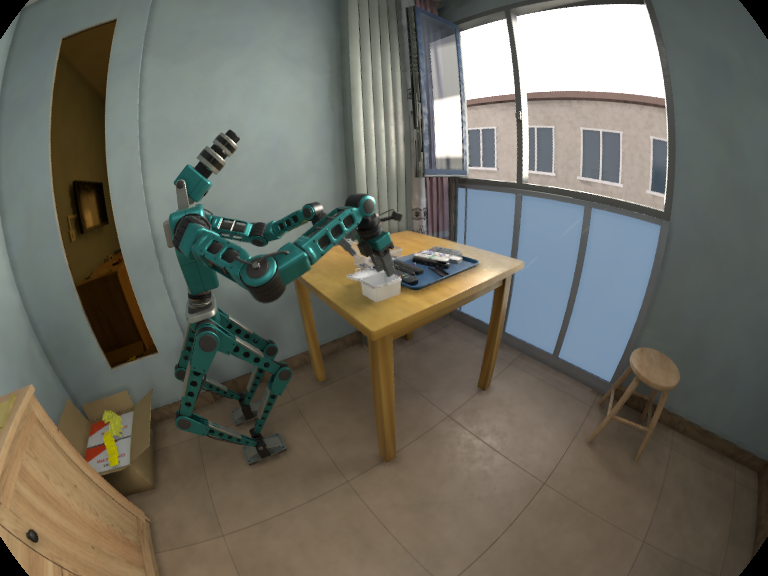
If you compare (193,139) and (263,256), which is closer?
(263,256)

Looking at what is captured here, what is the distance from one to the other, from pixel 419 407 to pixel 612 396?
1.046 m

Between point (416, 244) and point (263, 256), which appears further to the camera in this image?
point (416, 244)

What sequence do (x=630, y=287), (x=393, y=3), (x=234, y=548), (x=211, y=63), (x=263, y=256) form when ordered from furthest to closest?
(x=393, y=3), (x=630, y=287), (x=211, y=63), (x=234, y=548), (x=263, y=256)

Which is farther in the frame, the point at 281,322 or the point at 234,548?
the point at 281,322

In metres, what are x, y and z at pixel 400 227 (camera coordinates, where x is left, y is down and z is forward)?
(-0.103, -0.376, 1.685)

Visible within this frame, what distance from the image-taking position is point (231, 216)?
3.837ft

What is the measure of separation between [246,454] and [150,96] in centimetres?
173.0

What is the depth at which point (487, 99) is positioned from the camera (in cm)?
715.4

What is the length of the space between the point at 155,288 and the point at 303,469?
108.7cm

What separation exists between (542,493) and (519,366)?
0.871 metres

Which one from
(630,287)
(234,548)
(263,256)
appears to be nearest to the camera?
(263,256)

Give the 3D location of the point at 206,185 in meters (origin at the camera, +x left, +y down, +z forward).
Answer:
(0.574, -0.331, 0.721)

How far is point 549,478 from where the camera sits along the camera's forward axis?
84.0 centimetres

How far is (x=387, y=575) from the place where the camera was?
1.875ft

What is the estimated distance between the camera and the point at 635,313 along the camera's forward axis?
99.4 cm

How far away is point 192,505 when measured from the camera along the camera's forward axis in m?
0.726

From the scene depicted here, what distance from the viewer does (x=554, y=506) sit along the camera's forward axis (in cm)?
71.2

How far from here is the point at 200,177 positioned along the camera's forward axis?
70.0 centimetres

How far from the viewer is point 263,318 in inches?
56.54

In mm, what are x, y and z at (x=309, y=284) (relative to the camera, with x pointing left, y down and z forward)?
(274, -13, 989)

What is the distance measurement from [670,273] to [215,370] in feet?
7.991

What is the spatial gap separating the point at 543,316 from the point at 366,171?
4.431ft
